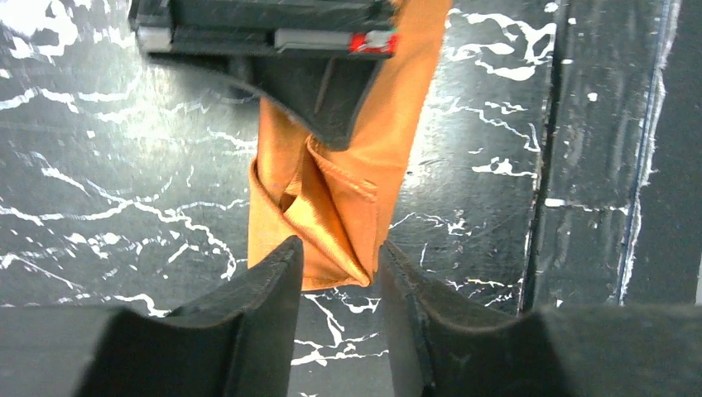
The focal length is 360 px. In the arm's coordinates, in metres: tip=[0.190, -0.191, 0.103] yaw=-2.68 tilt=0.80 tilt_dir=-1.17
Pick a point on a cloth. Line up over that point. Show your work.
Cloth: at (325, 192)
Where the gripper would land: (333, 225)
Gap right in the picture ≈ -0.005 m
Gap up in the picture ≈ 0.018 m
Picture right, in the arm's axes = (cos(yaw), sin(yaw)) = (cos(-2.68), sin(-2.68)) = (-0.895, -0.445)
Picture up, in the arm's axes = (-sin(yaw), cos(yaw)) = (0.445, -0.895)
Move = gap right * picture right + gap up * picture up = -0.005 * (-0.895, -0.445) + 0.018 * (0.445, -0.895) = (0.012, -0.014) m
Target = tip + move = (0.190, -0.191) + (0.012, -0.014) = (0.202, -0.205) m
Distance to move = sqrt(0.012^2 + (-0.014)^2) = 0.018 m
Already lined up (within 0.02 m)? 0.018 < 0.02, so yes
